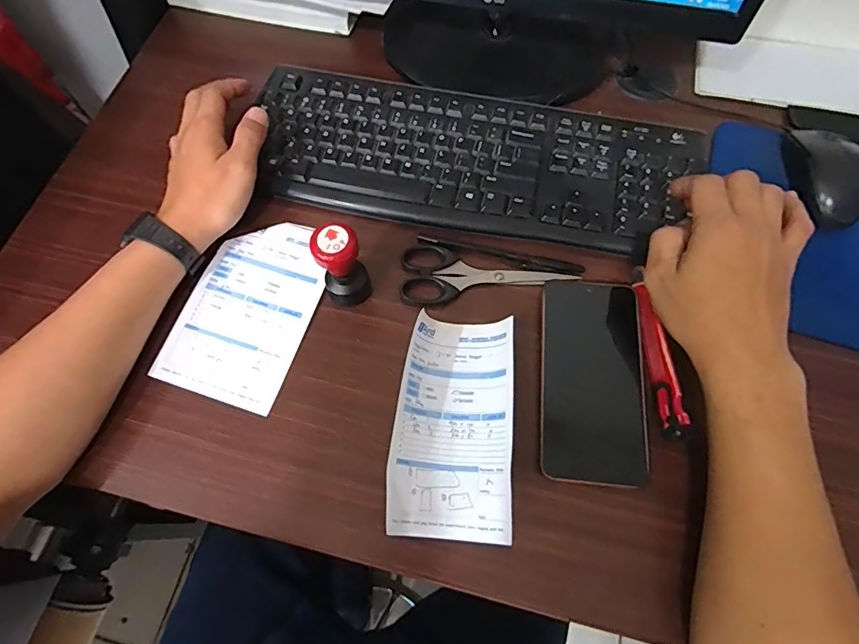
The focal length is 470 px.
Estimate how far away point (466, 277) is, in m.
0.401
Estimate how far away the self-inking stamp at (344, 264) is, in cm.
36.9
